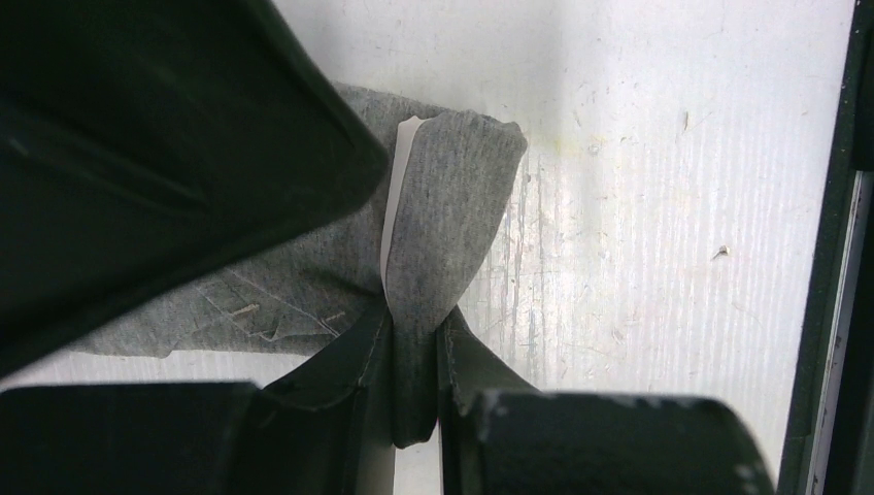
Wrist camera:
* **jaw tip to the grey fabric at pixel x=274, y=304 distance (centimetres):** 4.8
